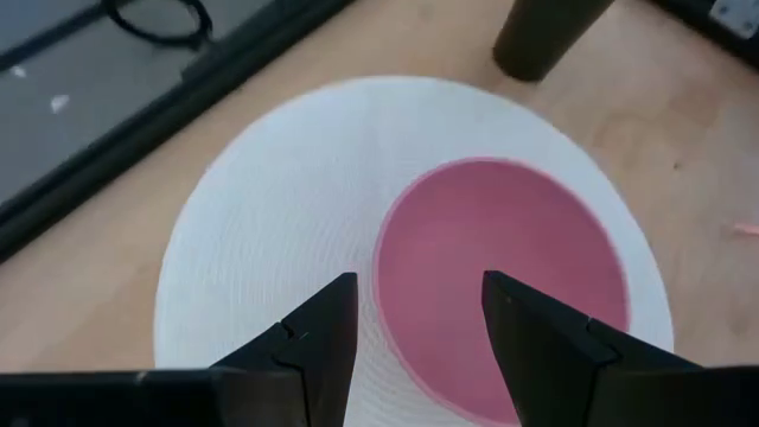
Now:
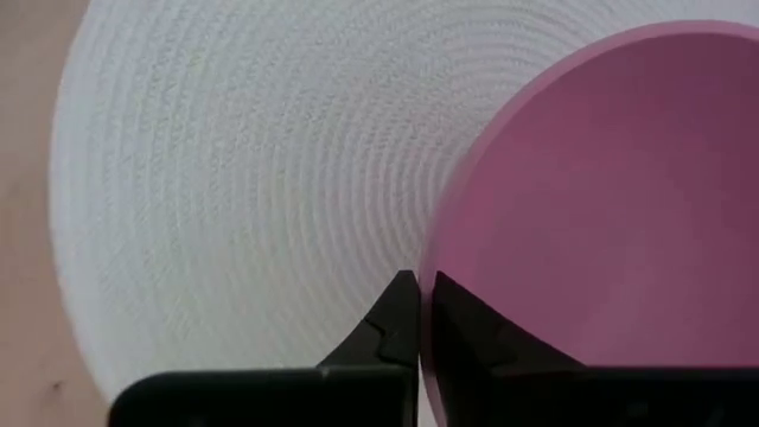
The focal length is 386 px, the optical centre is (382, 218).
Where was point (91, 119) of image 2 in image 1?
[196, 233]
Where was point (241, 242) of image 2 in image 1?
[269, 307]
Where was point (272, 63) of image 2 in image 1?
[297, 206]
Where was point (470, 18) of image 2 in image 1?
[410, 182]
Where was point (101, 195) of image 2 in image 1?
[193, 275]
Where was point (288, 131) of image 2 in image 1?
[304, 242]
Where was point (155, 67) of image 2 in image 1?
[235, 207]
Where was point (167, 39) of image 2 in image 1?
[243, 194]
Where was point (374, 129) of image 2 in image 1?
[354, 242]
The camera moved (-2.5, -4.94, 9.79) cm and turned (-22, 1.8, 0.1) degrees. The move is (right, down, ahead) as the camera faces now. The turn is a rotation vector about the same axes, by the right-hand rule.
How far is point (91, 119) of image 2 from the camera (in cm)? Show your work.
In image 1: (196, 233)
Lens distortion: small
With the camera's turn undone = (196, 233) rotated by (22, -1.8, -0.1) degrees = (168, 79)
Shift in x = 168 - 91 = 77 px
Pixels from centre = 168 - 382 = -214 px
Depth = (focal length * move right - pixels from centre * move ahead) / shift = (386 * (-2.5) - (-214) * 9.79) / 77 = (-965 - (-2095.06)) / 77 = 1130.06 / 77 = 14.7 cm
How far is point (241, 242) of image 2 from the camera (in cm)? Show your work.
In image 1: (269, 307)
Lens distortion: small
With the camera's turn undone = (269, 307) rotated by (22, -1.8, -0.1) degrees = (257, 157)
Shift in y = 157 - 242 = -85 px
Pixels from centre = 157 - 218 = -61 px
Depth = (focal length * move down - pixels from centre * move ahead) / shift = (386 * (-4.94) - (-61) * 9.79) / (-85) = (-1906.84 - (-597.19)) / (-85) = -1309.65 / (-85) = 15.4 cm
